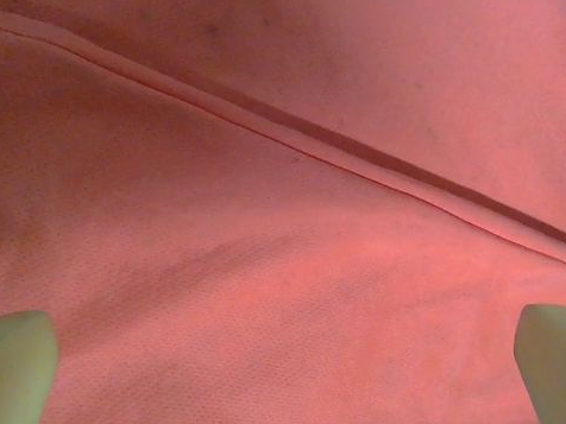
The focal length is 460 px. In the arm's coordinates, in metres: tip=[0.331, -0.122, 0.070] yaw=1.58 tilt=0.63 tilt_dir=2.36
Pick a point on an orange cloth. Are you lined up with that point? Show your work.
Orange cloth: pixel (281, 130)
Going straight down, the gripper lands at: (201, 268)
Error right in the picture ≈ 0.028 m
Error up in the picture ≈ 0.043 m
Picture right, in the arm's axes = (cos(yaw), sin(yaw)) = (cos(1.58), sin(1.58)) = (-0.009, 1.000)
Picture up, in the arm's axes = (-sin(yaw), cos(yaw)) = (-1.000, -0.009)
Move = error right × picture right + error up × picture up = 0.028 × (-0.009, 1.000) + 0.043 × (-1.000, -0.009) = (-0.043, 0.028) m
New position = tip + move = (0.331, -0.122) + (-0.043, 0.028) = (0.288, -0.094) m
Distance to move = √((-0.043)² + 0.028²) = 0.051 m
Lined up (within 0.02 m)? 0.051 ≥ 0.02, so no
